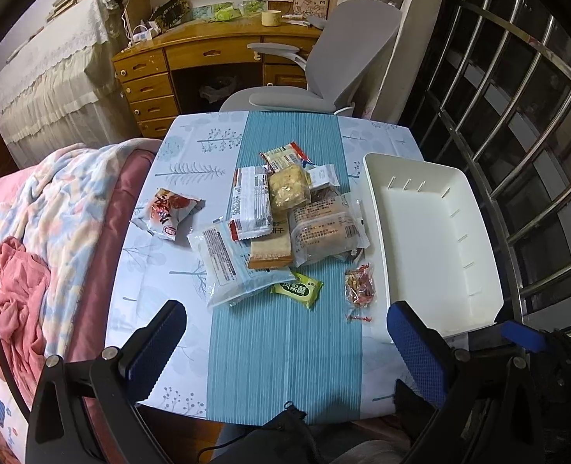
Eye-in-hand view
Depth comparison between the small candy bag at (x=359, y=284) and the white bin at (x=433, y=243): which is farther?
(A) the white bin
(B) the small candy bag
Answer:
(A)
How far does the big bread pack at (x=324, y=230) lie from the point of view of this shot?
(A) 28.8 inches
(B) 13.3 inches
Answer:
(B)
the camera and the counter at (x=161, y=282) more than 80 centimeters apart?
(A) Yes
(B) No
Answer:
(B)
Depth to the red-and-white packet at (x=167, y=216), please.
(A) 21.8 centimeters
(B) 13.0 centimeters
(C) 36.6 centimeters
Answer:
(C)
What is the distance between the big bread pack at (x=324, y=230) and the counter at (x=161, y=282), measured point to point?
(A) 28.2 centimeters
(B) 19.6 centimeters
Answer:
(A)
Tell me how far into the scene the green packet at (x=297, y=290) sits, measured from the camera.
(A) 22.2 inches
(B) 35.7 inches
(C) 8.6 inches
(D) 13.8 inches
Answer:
(D)
